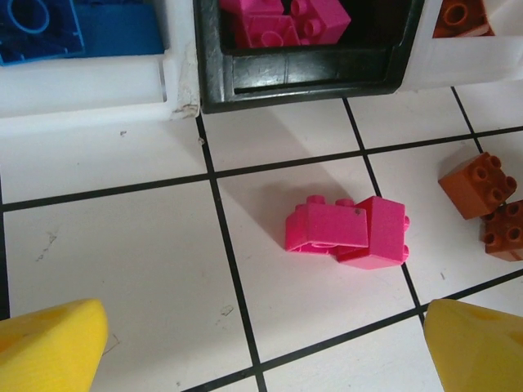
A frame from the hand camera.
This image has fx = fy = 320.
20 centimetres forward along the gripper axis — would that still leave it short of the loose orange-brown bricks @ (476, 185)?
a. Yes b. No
b.
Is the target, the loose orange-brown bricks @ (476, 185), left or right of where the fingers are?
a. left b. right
b.
